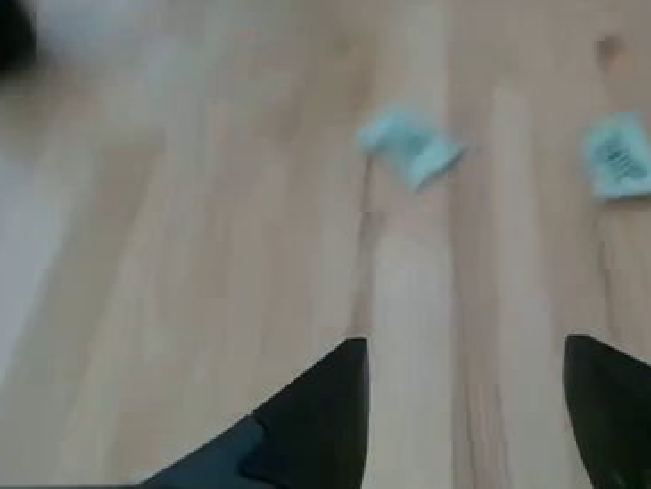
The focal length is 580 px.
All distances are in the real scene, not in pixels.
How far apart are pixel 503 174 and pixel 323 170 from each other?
10.4 cm

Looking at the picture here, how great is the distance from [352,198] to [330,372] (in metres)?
0.238

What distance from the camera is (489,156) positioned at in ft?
1.020

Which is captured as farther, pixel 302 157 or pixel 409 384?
pixel 302 157

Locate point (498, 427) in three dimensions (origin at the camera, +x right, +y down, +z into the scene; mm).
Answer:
(72, 76, 232)

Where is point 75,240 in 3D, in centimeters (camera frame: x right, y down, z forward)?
(-14.7, -0.2, 36.8)

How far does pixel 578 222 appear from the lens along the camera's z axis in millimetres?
272

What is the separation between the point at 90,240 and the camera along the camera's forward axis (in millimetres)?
365

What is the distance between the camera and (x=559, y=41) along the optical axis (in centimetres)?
34.4

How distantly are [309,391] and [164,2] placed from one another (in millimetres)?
485

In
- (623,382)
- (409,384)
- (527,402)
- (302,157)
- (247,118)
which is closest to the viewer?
(623,382)

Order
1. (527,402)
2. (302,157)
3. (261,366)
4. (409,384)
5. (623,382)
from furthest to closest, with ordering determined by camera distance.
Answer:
(302,157) > (261,366) > (409,384) > (527,402) > (623,382)

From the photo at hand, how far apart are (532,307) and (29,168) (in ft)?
1.132

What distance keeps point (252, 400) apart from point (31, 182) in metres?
0.238

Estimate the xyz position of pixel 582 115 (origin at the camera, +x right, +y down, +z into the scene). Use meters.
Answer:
(0.144, -0.073, 0.307)

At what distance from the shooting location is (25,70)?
493mm

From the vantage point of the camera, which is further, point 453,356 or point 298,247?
point 298,247

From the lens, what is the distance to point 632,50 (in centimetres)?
32.2

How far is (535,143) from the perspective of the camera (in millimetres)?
306

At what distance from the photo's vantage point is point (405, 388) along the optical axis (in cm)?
25.4

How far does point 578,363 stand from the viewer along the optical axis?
0.302 feet

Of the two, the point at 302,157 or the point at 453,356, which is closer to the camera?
the point at 453,356
